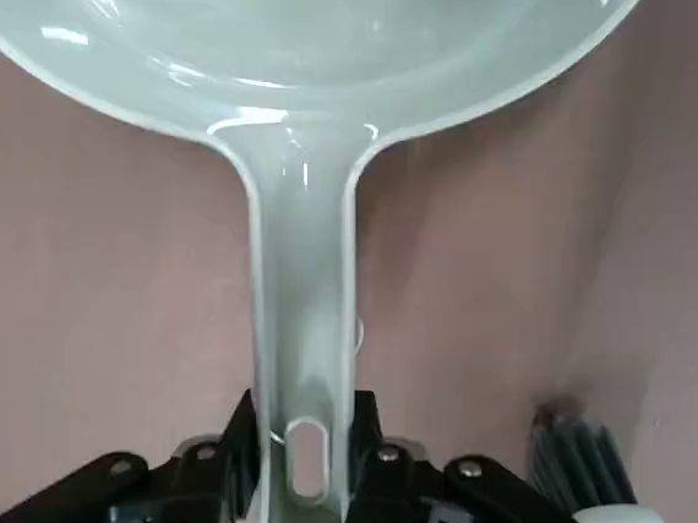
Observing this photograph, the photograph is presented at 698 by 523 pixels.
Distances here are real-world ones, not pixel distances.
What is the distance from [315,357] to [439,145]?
0.330 feet

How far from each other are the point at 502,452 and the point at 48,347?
23.1 centimetres

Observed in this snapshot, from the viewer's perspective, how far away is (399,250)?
20.7 cm

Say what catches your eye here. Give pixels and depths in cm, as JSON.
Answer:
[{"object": "dustpan", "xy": [304, 255], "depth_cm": 14.5}]

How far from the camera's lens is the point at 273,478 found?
0.449 ft

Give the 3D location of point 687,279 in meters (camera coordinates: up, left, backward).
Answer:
(-0.008, -0.150, -0.213)

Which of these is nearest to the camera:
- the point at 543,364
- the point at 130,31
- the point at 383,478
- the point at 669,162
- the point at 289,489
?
the point at 383,478

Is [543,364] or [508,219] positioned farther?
[543,364]

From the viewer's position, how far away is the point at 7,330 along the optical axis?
0.713 feet

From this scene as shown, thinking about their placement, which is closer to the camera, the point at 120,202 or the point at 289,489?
the point at 289,489

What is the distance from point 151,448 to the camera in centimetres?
24.2

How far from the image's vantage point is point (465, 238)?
205 mm

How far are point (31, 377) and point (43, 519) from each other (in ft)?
0.57

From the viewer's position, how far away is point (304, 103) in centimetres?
16.4

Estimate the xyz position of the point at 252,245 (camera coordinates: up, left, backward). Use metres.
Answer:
(0.004, 0.027, -0.133)

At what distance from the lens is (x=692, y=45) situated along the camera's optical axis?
180mm

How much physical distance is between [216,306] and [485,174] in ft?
0.43

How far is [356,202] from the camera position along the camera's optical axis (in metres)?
0.20
